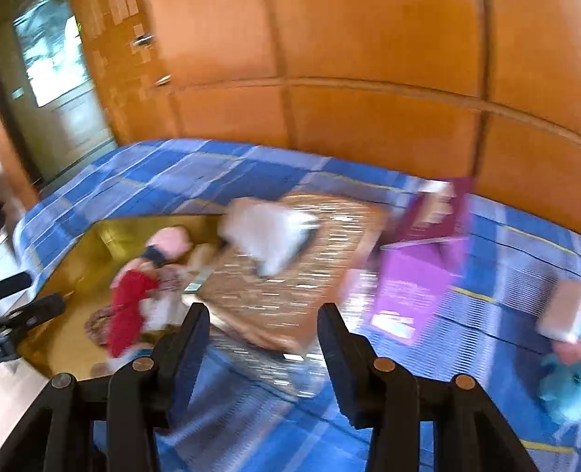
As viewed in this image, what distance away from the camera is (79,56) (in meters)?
2.445

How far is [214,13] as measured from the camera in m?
0.468

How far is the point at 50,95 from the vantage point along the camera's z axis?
228.6 cm

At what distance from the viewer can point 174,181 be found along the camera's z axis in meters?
0.581

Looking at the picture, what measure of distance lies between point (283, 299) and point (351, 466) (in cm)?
15.9

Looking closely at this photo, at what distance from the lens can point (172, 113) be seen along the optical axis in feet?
2.497

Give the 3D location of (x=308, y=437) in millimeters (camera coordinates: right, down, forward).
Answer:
(20, 172, 200)

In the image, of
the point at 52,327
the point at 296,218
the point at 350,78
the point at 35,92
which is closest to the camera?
the point at 296,218

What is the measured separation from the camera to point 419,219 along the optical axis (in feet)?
0.667

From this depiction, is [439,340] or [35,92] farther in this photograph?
[35,92]

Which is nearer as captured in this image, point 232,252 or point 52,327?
point 232,252

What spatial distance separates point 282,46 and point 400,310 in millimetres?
503

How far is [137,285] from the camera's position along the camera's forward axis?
0.874ft

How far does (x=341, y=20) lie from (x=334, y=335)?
1.626 ft

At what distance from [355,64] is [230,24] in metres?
0.285

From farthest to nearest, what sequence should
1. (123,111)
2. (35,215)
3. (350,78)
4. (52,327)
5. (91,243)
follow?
(123,111)
(35,215)
(350,78)
(91,243)
(52,327)

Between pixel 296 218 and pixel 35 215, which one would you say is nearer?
pixel 296 218

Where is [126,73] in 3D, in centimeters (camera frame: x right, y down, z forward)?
(-94.1, -96.3, 127.1)

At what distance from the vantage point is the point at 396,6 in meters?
0.317

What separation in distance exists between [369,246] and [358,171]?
12.36 inches

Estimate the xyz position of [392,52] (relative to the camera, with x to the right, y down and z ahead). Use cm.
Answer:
(17.6, -29.8, 37.8)

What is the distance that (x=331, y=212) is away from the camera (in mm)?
260

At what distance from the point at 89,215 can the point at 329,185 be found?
0.531 meters
